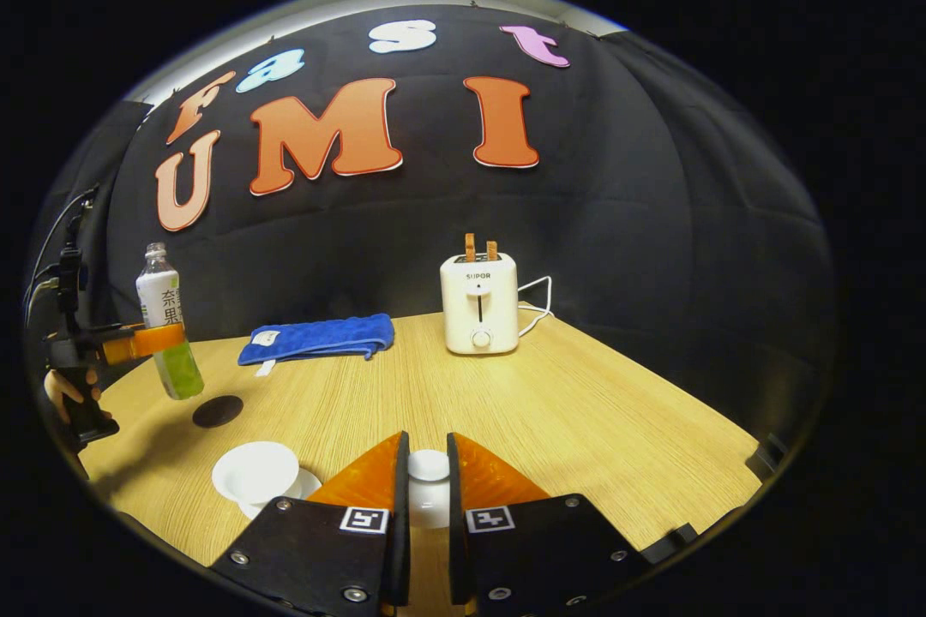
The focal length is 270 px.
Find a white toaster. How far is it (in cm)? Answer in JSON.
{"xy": [477, 281], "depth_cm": 40.6}
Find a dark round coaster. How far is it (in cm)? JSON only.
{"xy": [218, 412], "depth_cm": 30.2}
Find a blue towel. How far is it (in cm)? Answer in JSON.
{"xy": [358, 335], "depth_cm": 53.0}
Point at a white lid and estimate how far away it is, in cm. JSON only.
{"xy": [427, 461], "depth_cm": 11.8}
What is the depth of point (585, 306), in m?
0.652
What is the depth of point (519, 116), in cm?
47.3
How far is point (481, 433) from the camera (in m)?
0.253
